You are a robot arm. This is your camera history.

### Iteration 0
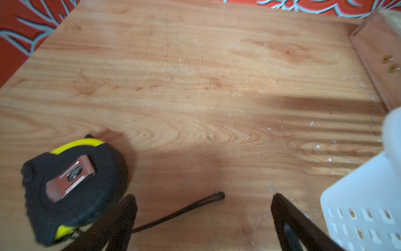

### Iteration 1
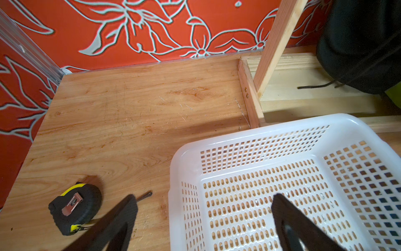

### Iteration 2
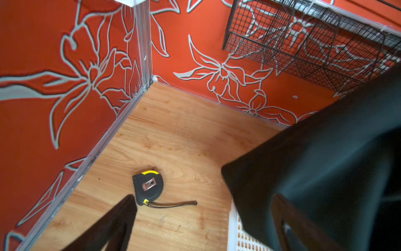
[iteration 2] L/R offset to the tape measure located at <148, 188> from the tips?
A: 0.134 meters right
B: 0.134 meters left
B
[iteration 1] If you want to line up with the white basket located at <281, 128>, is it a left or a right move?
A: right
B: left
A
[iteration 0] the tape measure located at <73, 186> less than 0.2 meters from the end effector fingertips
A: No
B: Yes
B
